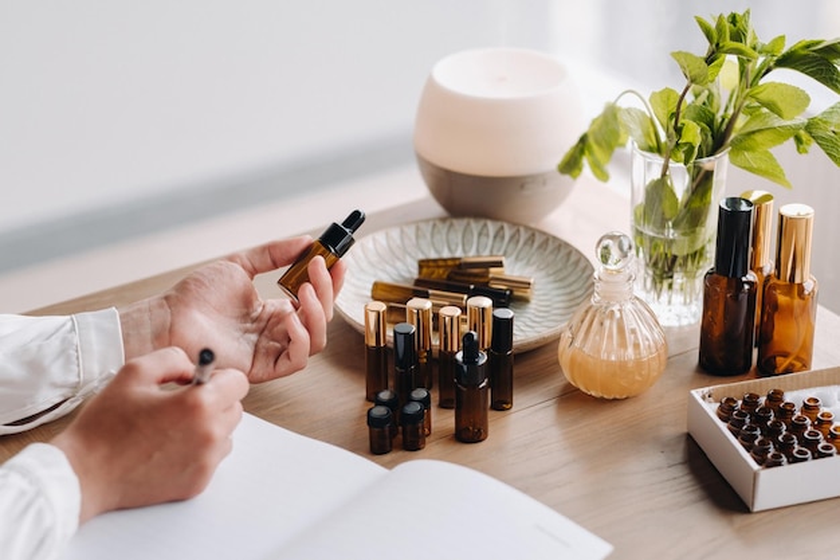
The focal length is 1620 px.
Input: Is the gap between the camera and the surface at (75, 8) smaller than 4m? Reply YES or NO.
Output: YES.
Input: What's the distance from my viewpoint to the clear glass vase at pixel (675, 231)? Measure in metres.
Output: 1.27m.
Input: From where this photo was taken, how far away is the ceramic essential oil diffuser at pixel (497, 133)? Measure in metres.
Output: 1.40m.
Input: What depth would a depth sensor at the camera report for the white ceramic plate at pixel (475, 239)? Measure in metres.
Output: 1.42m.
